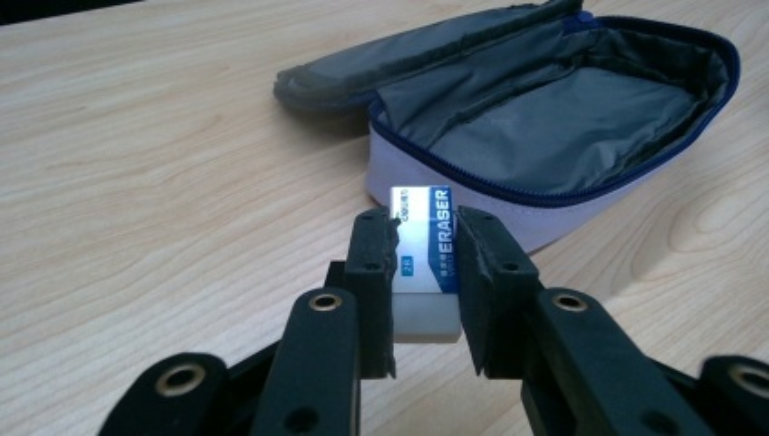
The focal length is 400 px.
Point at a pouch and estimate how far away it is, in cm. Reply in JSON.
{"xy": [537, 104], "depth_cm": 25.6}
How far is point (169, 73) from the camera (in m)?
0.30
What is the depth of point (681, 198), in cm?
20.9
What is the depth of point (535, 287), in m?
0.07
